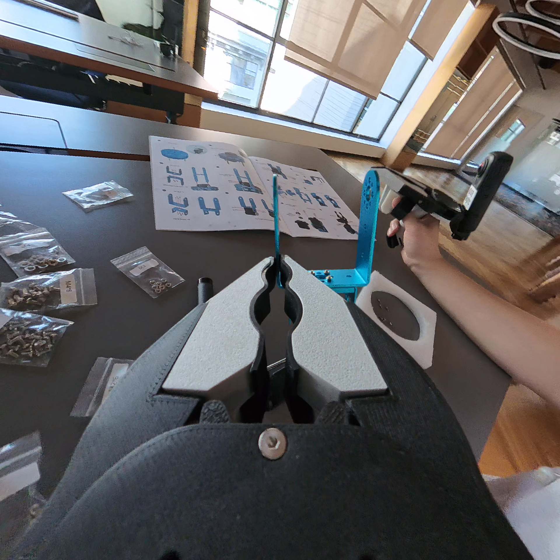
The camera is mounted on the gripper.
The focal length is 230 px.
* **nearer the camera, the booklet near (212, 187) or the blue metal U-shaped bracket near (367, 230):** The blue metal U-shaped bracket
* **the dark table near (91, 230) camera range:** 0.265 metres
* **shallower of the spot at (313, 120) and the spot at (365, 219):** The spot at (365, 219)
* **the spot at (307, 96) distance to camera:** 3.920 metres
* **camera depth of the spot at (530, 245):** 4.996 metres
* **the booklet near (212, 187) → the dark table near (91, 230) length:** 0.195 metres
